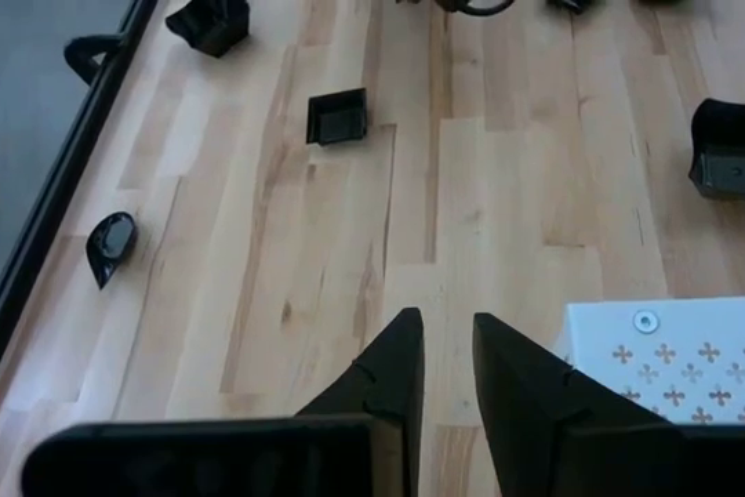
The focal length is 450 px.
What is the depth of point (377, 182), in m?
0.421
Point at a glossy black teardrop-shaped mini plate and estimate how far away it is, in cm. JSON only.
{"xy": [113, 234], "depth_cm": 43.8}
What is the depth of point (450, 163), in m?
0.417
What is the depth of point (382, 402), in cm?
6.4
